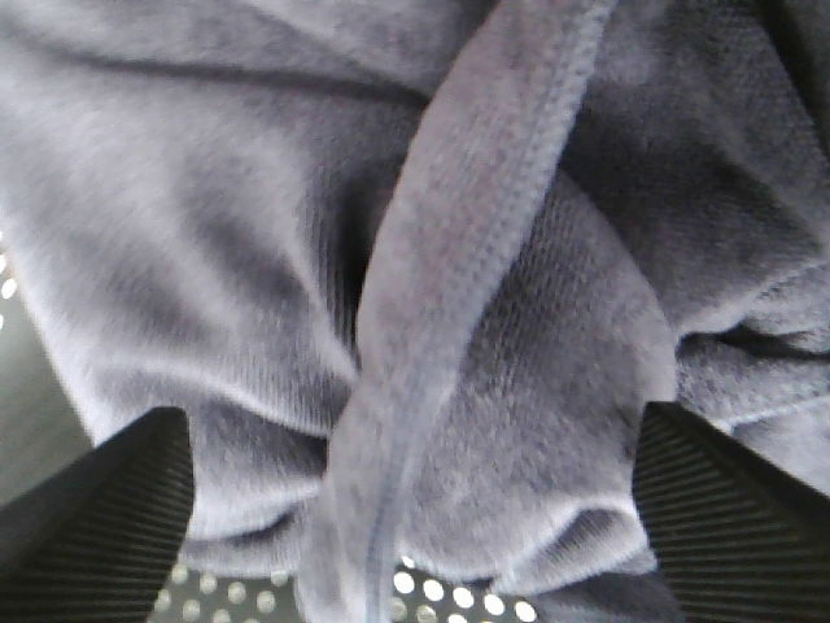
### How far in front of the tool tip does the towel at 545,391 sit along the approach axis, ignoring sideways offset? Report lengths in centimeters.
2 cm

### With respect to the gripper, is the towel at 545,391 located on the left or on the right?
right

